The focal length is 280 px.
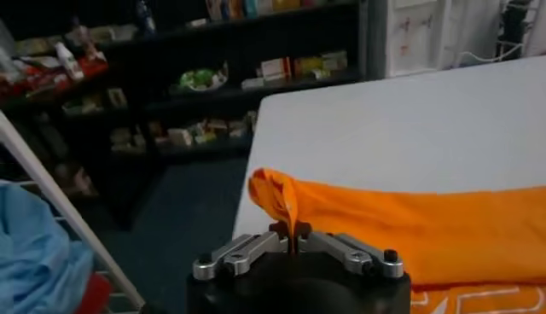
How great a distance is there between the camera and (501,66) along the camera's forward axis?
0.54 meters

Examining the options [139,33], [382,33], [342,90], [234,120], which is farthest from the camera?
[234,120]

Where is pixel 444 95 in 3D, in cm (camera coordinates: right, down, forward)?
(29.3, -11.2, 48.3)

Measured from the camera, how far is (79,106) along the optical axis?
1961 millimetres

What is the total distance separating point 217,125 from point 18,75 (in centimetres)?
107.0

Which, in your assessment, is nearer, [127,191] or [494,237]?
[494,237]

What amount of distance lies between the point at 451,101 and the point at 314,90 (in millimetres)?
255

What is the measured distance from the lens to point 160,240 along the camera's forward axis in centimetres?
147.2

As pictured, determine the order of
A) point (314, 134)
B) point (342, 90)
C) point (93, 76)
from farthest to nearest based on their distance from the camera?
point (93, 76), point (342, 90), point (314, 134)

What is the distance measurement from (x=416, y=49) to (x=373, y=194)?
144.7 centimetres

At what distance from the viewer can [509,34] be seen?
1585 mm

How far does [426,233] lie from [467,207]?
55 millimetres

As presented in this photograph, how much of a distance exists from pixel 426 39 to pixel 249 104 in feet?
3.73

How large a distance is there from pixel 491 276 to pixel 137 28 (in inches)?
75.40

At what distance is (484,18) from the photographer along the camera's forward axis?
1.66m

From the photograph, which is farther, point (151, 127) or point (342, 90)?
point (151, 127)

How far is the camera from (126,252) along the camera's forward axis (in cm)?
143.9

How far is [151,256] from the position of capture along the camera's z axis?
1.39 m

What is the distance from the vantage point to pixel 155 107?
170.8 cm

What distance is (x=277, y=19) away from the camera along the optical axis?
1674 millimetres

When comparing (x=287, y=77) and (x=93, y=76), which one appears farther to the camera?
(x=287, y=77)

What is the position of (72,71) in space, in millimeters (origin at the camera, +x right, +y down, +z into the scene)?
(-894, -389, 1224)

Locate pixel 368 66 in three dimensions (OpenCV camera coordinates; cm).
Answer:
(56.5, -56.3, 168.7)
